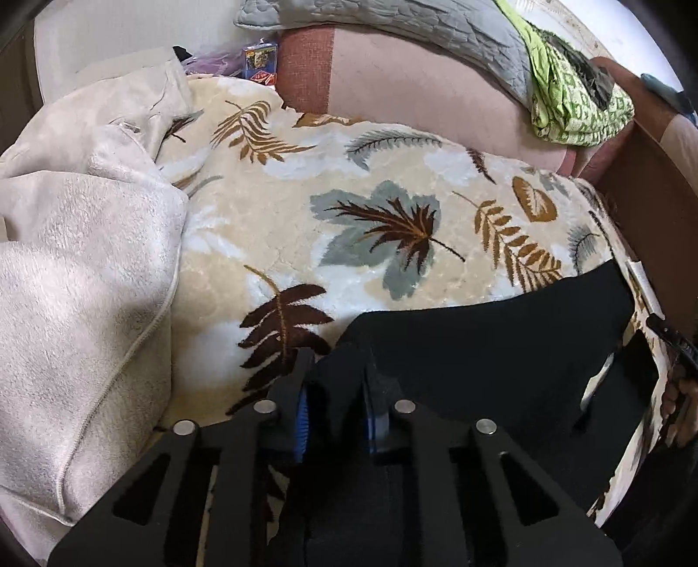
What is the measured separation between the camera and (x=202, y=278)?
160 mm

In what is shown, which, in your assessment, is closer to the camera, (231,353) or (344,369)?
(344,369)

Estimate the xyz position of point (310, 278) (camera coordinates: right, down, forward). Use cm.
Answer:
(-1.5, -0.4, 16.6)

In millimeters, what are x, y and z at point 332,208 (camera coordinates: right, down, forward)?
(-2, -65, 219)

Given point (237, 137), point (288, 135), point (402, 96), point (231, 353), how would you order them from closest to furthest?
point (231, 353) → point (237, 137) → point (288, 135) → point (402, 96)

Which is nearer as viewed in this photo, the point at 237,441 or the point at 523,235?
the point at 237,441

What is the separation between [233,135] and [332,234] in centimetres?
18.5

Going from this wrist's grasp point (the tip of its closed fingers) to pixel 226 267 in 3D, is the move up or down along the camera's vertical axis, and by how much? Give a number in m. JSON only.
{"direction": "up", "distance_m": 0.047}

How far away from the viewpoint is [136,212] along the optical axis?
0.409 feet

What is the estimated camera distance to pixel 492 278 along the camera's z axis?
0.228 m

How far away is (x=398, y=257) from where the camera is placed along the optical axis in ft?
0.676

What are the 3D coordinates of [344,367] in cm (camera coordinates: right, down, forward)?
(0.5, 3.8, 12.3)

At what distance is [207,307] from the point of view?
0.154 m

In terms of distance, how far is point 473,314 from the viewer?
0.187 meters

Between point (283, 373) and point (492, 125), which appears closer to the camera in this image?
point (283, 373)

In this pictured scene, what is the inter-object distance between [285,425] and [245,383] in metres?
0.080

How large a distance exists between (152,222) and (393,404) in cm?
15.4

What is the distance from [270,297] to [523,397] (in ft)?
0.642

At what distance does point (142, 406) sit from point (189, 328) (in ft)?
0.182

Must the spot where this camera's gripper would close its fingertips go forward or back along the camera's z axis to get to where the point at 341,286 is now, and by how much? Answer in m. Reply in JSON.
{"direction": "forward", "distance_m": 0.030}

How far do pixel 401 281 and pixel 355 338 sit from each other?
0.069 metres

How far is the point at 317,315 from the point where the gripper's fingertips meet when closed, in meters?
0.028

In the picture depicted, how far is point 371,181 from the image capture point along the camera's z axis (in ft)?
0.872

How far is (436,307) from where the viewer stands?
0.183 m

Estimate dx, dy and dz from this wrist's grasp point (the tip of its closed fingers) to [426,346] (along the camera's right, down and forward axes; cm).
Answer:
(5.8, 0.3, 2.9)

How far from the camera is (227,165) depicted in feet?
0.755

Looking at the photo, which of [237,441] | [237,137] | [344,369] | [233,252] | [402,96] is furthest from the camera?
[402,96]
